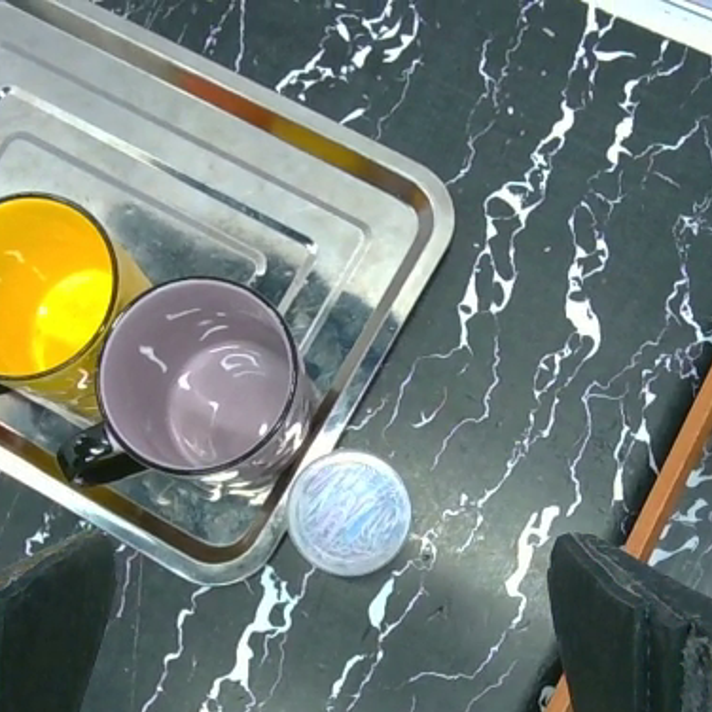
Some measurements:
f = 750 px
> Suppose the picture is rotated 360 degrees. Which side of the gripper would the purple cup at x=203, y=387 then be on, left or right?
Left.
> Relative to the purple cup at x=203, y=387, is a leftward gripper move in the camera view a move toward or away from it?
Toward.
